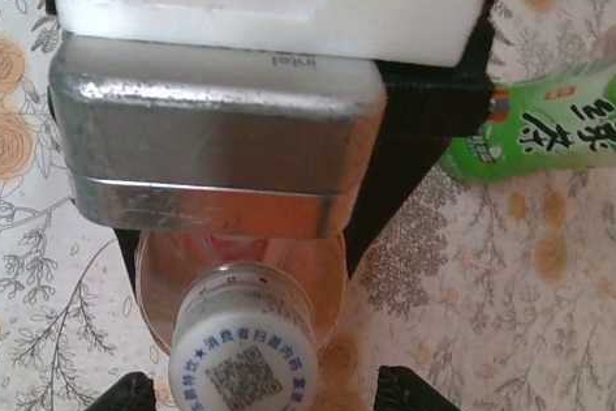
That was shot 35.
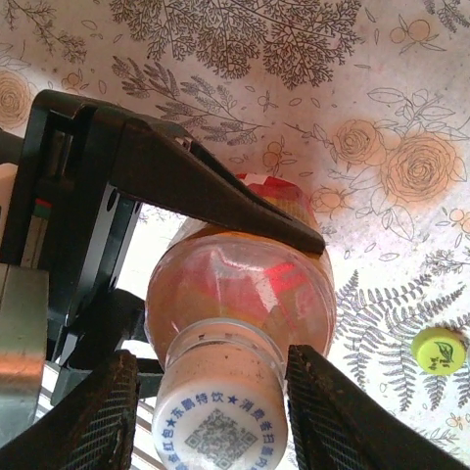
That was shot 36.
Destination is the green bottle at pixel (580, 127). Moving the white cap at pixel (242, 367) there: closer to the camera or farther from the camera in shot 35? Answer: Farther.
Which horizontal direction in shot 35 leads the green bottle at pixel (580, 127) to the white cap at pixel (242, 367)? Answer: Left.
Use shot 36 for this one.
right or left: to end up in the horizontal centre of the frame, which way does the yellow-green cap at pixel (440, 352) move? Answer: Left.
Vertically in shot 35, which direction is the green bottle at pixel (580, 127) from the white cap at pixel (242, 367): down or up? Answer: Up.
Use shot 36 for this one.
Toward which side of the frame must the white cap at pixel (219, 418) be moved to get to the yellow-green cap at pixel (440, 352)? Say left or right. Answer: Right.
